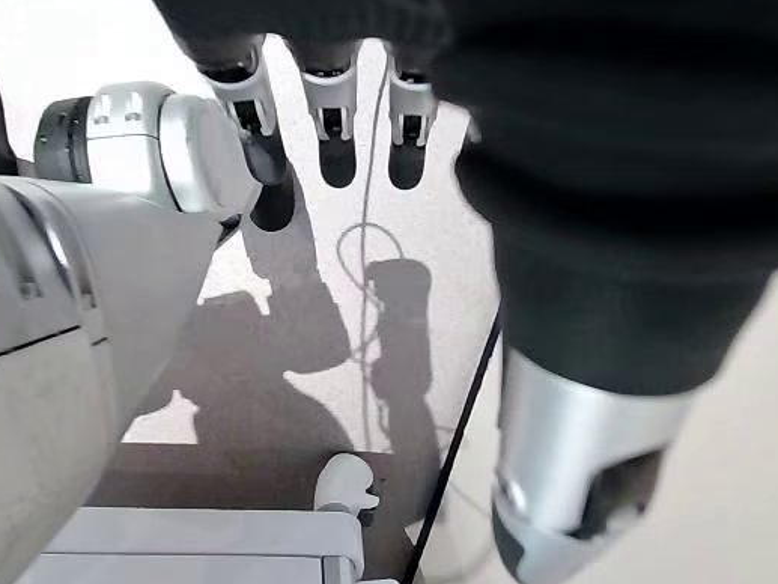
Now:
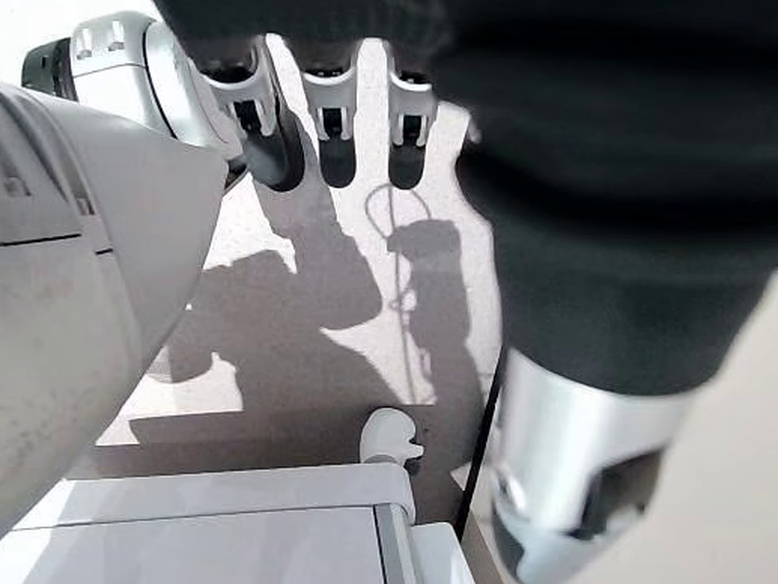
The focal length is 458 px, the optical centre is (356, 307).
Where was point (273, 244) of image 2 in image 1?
[250, 284]
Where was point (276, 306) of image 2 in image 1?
[244, 343]
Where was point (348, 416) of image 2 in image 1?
[306, 460]
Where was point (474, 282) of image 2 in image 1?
[440, 332]
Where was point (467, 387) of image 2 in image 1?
[425, 441]
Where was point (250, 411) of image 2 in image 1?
[206, 446]
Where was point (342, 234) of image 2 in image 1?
[317, 279]
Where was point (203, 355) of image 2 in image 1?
[164, 391]
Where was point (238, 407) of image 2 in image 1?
[193, 442]
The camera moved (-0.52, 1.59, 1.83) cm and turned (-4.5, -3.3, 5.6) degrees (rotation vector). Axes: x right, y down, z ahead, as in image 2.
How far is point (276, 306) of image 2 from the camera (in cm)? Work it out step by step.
In image 1: (244, 343)
Lens distortion: small
With the camera's turn undone = (244, 343) rotated by (4.5, 3.3, -5.6) degrees = (274, 316)
Disparity in y = 316 - 306 = 10 px
Pixels from centre = 316 - 307 = 9 px
Depth = (focal length * move down - pixels from centre * move ahead) / disparity = (458 * 1.59 - 9 * 1.83) / 10 = (728.22 - 16.47) / 10 = 711.75 / 10 = 71.2 cm
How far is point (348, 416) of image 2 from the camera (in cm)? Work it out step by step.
In image 1: (306, 460)
Lens distortion: small
With the camera's turn undone = (306, 460) rotated by (4.5, 3.3, -5.6) degrees = (346, 423)
Disparity in y = 423 - 416 = 7 px, too small to triangulate
Depth by eye ≈ 79.3 cm
